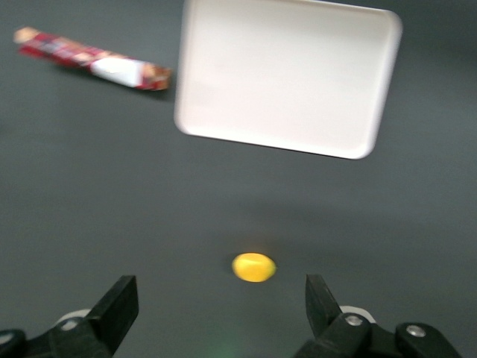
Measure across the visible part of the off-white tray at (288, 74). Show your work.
Real size ≈ 39.6 cm
Opposite edges: (180, 57), (388, 87)
Apparent size = sqrt((388 - 180)^2 + (87 - 57)^2) = 210 px
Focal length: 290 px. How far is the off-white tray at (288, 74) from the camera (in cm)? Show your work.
Depth = focal length * real size / apparent size = 290 * 39.6 / 210 = 54.7 cm
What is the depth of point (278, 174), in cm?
58.4
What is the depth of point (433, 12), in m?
0.502
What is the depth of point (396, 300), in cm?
62.3
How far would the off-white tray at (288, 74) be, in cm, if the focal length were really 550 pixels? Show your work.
Depth = focal length * real size / apparent size = 550 * 39.6 / 210 = 103.7 cm
